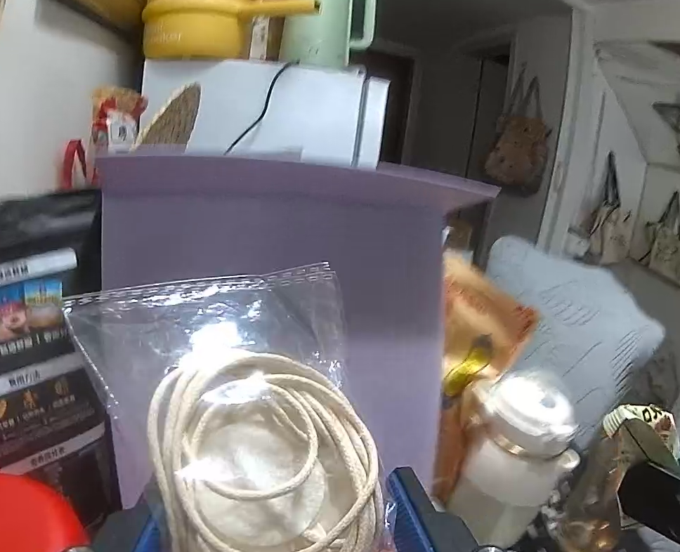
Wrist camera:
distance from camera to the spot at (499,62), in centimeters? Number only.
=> 266.8
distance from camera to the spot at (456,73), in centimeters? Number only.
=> 309.7
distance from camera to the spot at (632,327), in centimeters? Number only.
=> 52.1
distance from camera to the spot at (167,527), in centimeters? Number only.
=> 7.9
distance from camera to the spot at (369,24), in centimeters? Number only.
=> 87.2
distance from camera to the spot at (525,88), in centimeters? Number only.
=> 208.0
